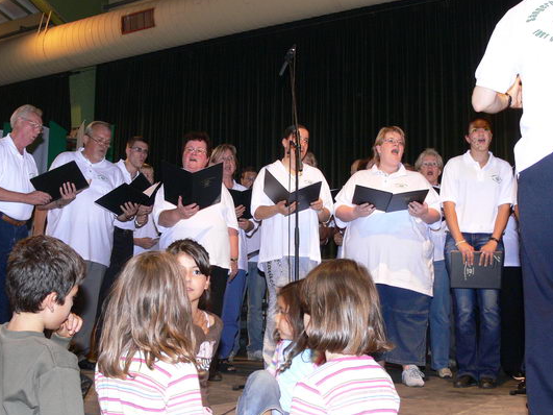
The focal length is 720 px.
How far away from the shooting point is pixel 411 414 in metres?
2.98

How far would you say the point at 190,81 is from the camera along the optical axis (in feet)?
31.0

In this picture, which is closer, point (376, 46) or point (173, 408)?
point (173, 408)

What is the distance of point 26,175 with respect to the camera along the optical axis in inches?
158

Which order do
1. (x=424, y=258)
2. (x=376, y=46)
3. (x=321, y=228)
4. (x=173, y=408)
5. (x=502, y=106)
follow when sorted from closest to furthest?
(x=173, y=408)
(x=502, y=106)
(x=424, y=258)
(x=321, y=228)
(x=376, y=46)

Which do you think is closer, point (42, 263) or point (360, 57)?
point (42, 263)

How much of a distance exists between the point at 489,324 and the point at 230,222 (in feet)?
5.03

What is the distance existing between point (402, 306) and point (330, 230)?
1.42 metres

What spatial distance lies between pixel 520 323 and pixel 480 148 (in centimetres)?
106

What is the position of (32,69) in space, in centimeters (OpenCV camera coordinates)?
(-324, -184, 950)

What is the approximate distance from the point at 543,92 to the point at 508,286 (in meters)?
2.22

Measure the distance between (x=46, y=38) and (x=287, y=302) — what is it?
7989 mm

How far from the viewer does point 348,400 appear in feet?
4.97

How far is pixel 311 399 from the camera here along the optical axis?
1.54 meters

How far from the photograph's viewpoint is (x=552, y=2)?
7.41 feet

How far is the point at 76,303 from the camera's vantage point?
13.5 ft

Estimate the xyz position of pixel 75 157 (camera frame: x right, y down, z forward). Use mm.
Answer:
(-1235, -304, 4396)

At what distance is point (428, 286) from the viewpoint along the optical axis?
4.05 m

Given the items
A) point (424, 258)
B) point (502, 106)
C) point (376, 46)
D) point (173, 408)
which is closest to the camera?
point (173, 408)

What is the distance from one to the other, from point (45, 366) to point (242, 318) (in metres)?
5.51

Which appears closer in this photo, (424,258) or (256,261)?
(424,258)

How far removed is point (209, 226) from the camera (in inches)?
156

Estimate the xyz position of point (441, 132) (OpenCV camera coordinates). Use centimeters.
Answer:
(170, -77, 749)
